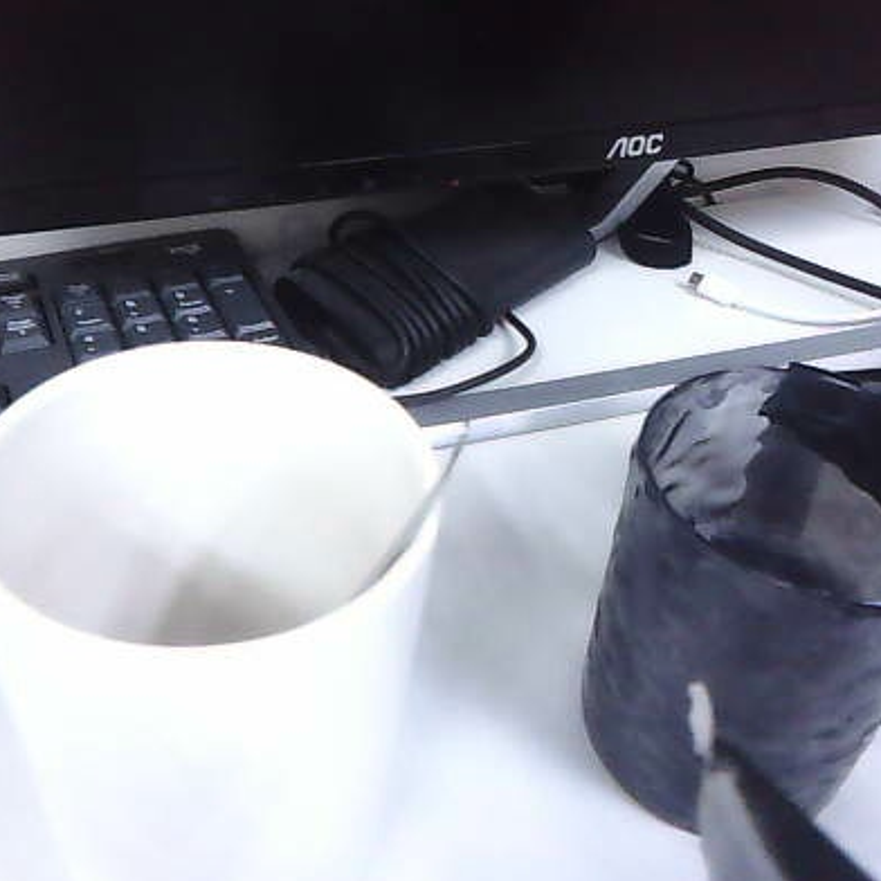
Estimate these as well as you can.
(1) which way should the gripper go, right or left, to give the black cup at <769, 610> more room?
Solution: left
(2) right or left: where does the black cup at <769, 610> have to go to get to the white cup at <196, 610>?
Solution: left
